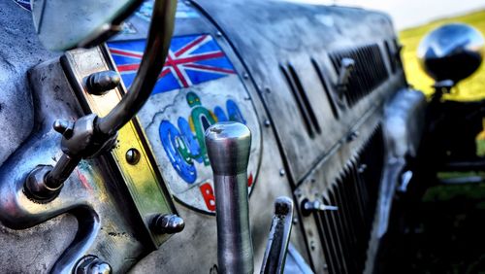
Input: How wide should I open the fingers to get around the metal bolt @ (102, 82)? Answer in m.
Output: 0.024
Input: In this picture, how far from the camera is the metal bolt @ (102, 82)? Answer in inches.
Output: 31.7
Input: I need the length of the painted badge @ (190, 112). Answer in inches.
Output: 9.4
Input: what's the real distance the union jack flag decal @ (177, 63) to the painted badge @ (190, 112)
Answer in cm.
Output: 8.3
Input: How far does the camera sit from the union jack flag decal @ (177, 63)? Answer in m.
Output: 1.068
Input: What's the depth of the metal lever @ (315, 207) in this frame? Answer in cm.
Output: 123.6
